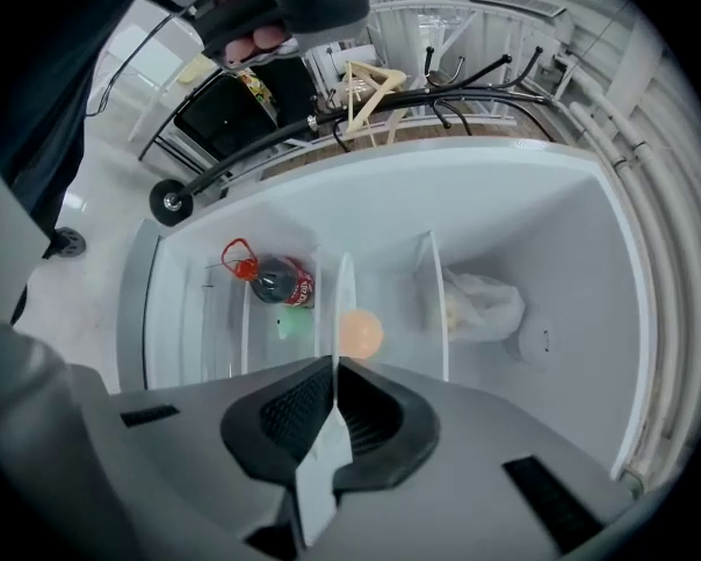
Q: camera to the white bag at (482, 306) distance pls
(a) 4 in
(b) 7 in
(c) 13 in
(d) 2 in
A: c
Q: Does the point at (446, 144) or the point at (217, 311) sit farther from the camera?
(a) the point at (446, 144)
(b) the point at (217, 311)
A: b
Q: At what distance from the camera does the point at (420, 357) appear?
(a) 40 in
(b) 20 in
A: b
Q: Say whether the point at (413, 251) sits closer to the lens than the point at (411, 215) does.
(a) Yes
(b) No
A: b
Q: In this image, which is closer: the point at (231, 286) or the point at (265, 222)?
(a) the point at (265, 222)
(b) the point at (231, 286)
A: a
